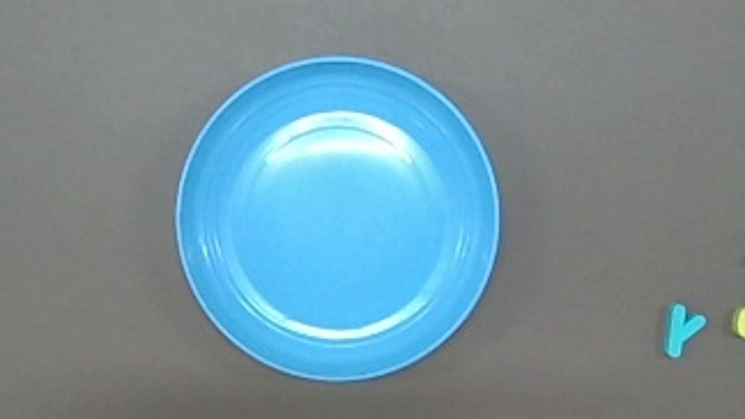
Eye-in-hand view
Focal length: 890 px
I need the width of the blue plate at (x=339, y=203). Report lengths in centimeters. Approximately 19.6 cm.
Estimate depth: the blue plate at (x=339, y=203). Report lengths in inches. Approximately 22.0 in.
